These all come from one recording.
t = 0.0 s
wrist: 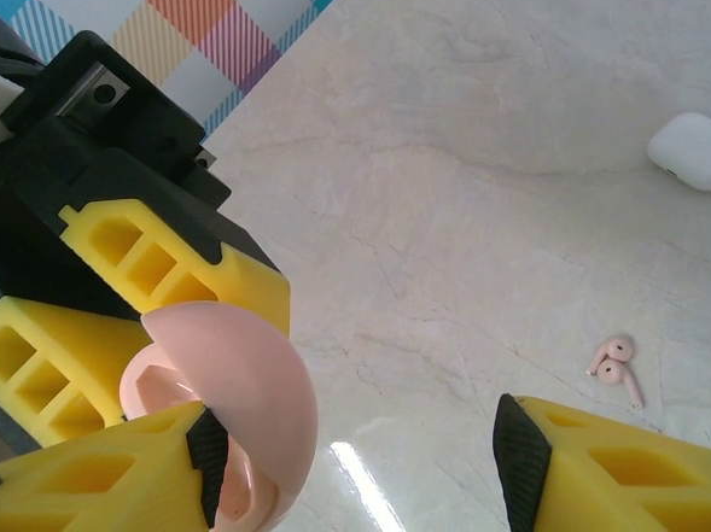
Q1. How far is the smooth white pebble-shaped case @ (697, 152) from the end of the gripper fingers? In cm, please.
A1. 34.5 cm

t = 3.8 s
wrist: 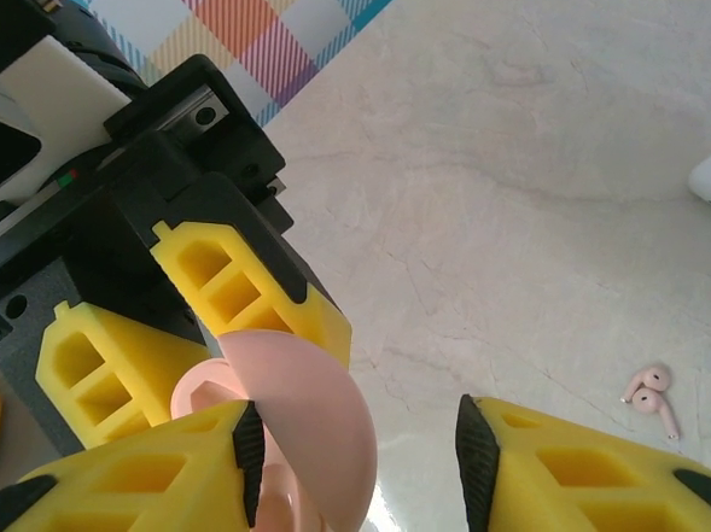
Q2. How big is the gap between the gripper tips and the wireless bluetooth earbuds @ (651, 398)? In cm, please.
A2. 28.9 cm

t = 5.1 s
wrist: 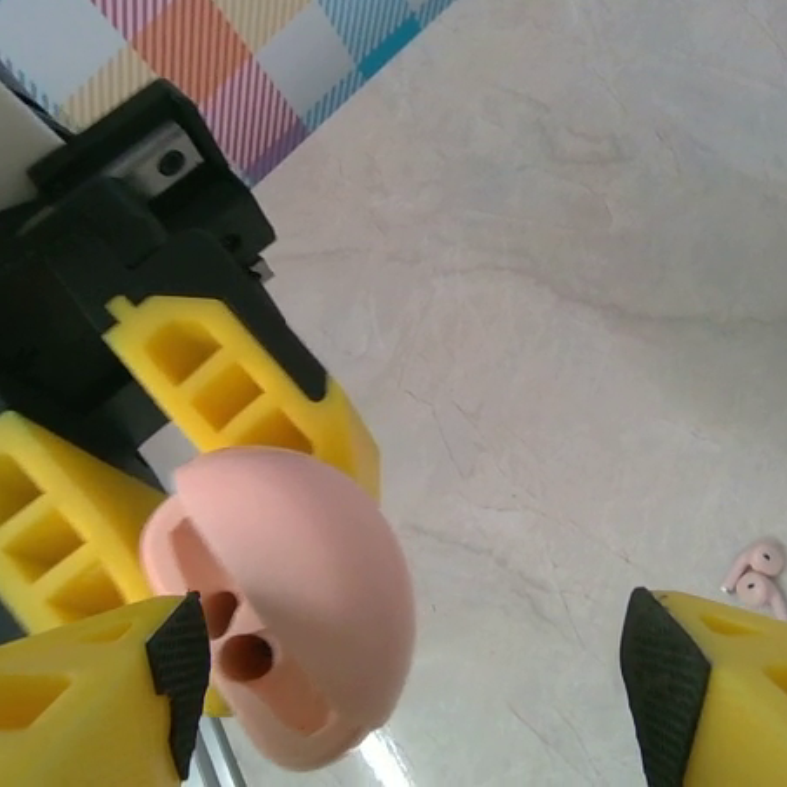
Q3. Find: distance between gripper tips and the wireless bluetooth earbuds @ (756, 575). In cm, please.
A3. 30.1 cm

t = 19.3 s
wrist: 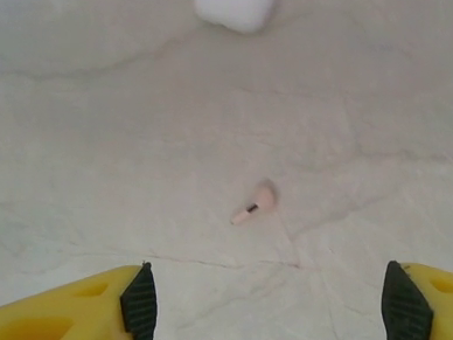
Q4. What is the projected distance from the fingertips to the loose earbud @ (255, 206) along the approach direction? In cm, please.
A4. 17.5 cm

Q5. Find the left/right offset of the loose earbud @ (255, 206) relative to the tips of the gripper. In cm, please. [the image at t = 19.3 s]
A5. 0.6 cm to the left

